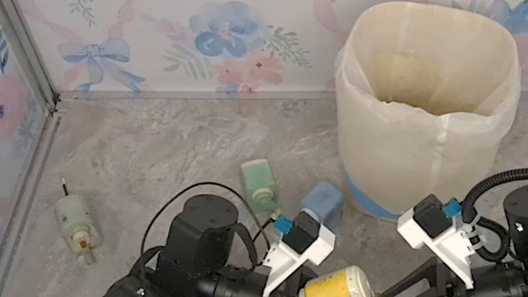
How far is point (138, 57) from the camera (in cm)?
119.2
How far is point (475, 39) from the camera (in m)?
0.937
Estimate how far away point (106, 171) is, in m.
1.108
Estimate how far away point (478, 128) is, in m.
0.786
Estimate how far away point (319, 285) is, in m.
0.621
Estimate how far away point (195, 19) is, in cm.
112.5
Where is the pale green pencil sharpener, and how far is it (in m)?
(79, 227), 0.943 m
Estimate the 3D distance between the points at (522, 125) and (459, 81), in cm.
27.8
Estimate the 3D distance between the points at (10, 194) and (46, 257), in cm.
21.3
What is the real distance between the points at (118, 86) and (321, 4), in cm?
46.9
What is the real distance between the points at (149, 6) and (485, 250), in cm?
78.2
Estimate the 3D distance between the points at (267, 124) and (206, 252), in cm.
64.4
